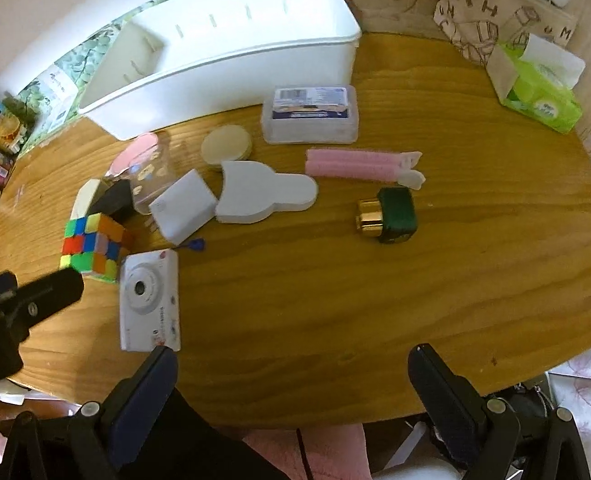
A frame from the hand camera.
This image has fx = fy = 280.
### Could you check if pixel (x=236, y=270) is closer to the camera than 0.32 metres? Reply YES or NO.
YES

### Does pixel (x=247, y=382) lie farther from the camera than pixel (x=459, y=173)? Reply YES or NO.
NO

### How far away does pixel (x=211, y=321) sit from the point where this was shot? Roughly is fine.
I'd estimate 0.22 metres.

### Give me the depth of pixel (x=303, y=267). Roughly is fine.
Looks like 0.23 metres.

### How far apart, point to point, are pixel (x=459, y=173) and pixel (x=247, y=382)? Roughly is fine.
Just about 0.28 metres.

### What is the depth value of pixel (x=517, y=123)? Roughly is fine.
I'd estimate 0.26 metres.

